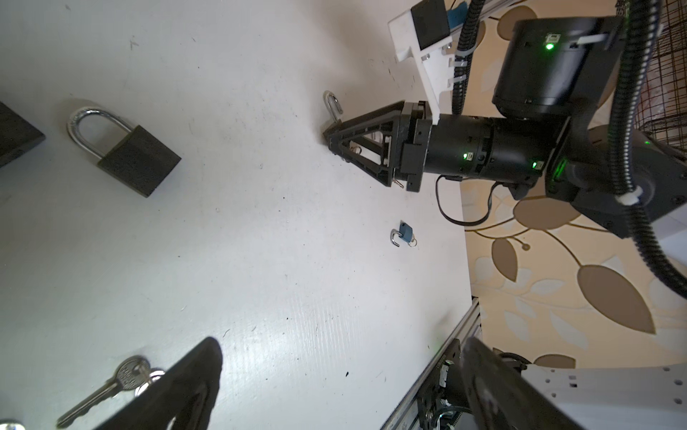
Prompt: Can you tell how far the spot at pixel (204, 205) is from the camera (cm)? Tell me briefly.
Response: The spot at pixel (204, 205) sits 18.2 cm from the camera.

Prompt: Give the depth of the spot at pixel (550, 245) relative to the camera. In cm, please. Tell me briefly.
Response: The spot at pixel (550, 245) has a depth from the camera of 58.4 cm.

Prompt: At what distance from the camera does the spot at pixel (186, 72) appear (cm)? Tell me briefly.
Response: Looking through the camera, the spot at pixel (186, 72) is about 17.9 cm away.

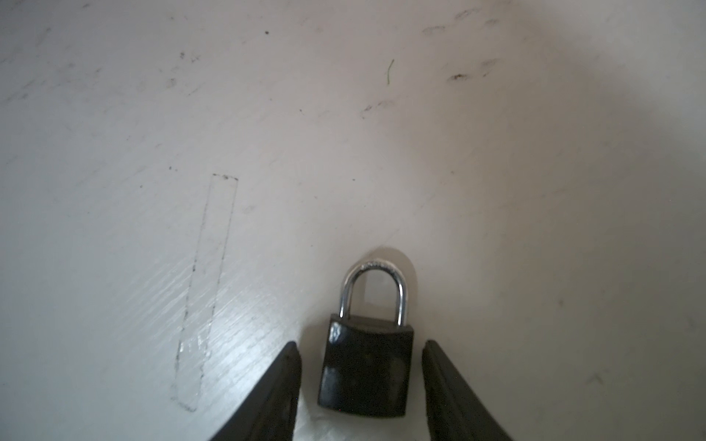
Prompt: Can you tell how far the spot at pixel (309, 266) is from the camera (cm)? Tell me briefly.
Response: The spot at pixel (309, 266) sits 10.3 cm from the camera.

Prompt: Give the depth of the spot at pixel (398, 238) relative to the camera. In cm, please. Tell me briefly.
Response: The spot at pixel (398, 238) has a depth from the camera of 10.4 cm.

Prompt: At what distance from the camera does the spot at pixel (164, 199) appear (cm)? Tell me briefly.
Response: Looking through the camera, the spot at pixel (164, 199) is about 10.8 cm away.

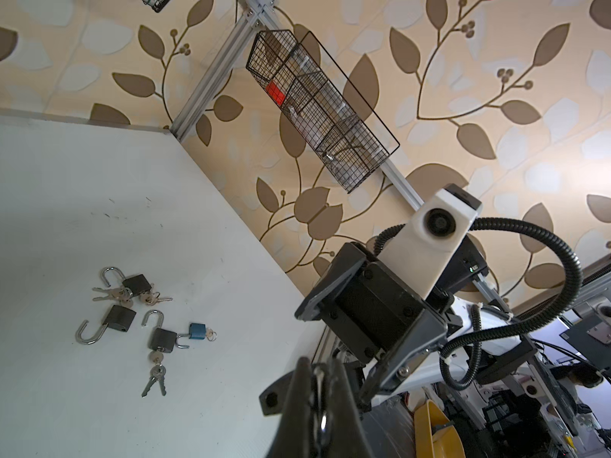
Prompt: Can you tell how far the spot at pixel (186, 66) is from the camera (cm)? Tell me briefly.
Response: The spot at pixel (186, 66) sits 68.5 cm from the camera.

Prompt: Give the depth of the spot at pixel (443, 155) relative to the camera. In cm, please. Tell me briefly.
Response: The spot at pixel (443, 155) has a depth from the camera of 62.2 cm.

Prompt: At what distance from the camera does the spot at pixel (404, 337) appear (cm)? Tell me briefly.
Response: Looking through the camera, the spot at pixel (404, 337) is about 15.5 cm away.

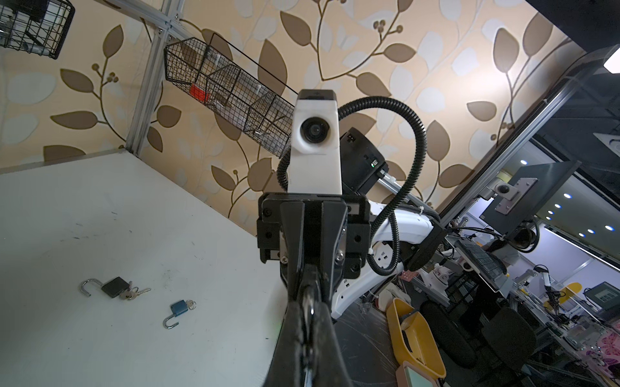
Prompt: Can you tell how far the spot at pixel (364, 153) is from the camera (cm)? Tell me briefly.
Response: The spot at pixel (364, 153) sits 24.6 cm from the camera.

Prompt: Give the depth of the spot at pixel (506, 315) relative to the camera. In cm, please. Tell me briefly.
Response: The spot at pixel (506, 315) has a depth from the camera of 204.5 cm.

Prompt: At what distance from the camera does the spot at pixel (157, 279) appear (cm)? Tell me briefly.
Response: Looking through the camera, the spot at pixel (157, 279) is about 48.2 cm away.

